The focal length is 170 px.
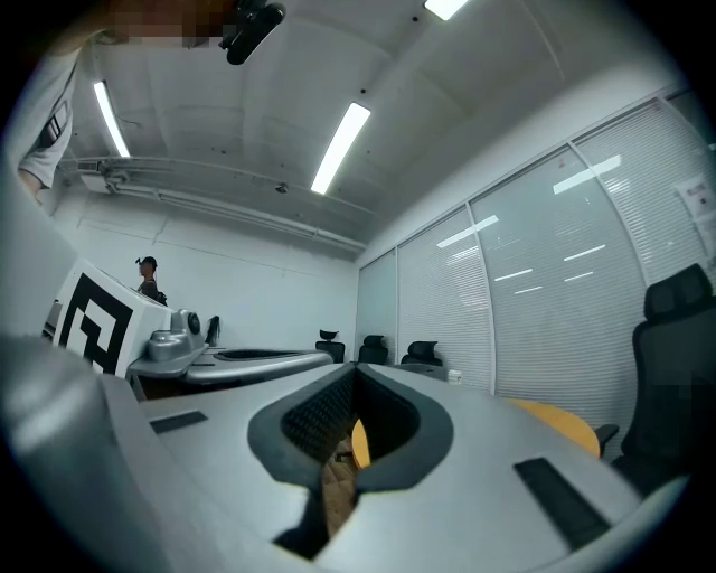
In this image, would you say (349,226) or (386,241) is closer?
(386,241)

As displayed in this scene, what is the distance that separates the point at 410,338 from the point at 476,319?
2.428 feet

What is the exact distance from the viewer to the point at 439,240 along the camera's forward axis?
1.61m

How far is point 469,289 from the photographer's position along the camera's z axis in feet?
4.06

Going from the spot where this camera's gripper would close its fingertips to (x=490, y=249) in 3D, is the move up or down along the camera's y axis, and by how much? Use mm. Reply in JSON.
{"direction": "up", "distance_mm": 317}

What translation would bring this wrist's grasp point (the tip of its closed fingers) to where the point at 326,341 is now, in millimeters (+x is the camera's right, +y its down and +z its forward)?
(-501, 908, 2502)

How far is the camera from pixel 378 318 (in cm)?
225.9

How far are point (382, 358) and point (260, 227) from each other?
2.91m

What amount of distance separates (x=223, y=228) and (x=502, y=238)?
3769 mm

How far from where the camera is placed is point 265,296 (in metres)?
2.47

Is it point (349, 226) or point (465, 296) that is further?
point (349, 226)

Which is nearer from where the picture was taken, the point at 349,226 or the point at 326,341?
the point at 326,341

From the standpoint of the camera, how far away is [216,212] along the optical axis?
6.703 feet

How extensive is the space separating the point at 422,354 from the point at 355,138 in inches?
80.45

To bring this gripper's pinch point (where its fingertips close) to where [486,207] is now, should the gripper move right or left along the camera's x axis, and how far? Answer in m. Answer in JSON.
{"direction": "right", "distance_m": 1.110}

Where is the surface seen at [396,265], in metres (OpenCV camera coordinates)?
(0.504, -0.215, 2.139)

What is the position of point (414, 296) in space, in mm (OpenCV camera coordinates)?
(621, 149, 1783)

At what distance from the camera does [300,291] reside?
2.73 m

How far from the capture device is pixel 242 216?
86.20 inches

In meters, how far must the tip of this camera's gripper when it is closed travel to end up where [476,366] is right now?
1.42

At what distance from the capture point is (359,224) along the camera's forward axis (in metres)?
3.34

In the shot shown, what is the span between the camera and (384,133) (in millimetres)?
1804

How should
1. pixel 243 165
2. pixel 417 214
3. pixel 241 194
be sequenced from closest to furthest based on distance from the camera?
pixel 417 214 → pixel 243 165 → pixel 241 194

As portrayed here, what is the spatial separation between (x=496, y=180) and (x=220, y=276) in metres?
3.61

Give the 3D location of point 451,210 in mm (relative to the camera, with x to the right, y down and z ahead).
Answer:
(932, -711, 1478)

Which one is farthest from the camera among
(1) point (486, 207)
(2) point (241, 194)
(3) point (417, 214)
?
(2) point (241, 194)

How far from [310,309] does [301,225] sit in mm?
1361
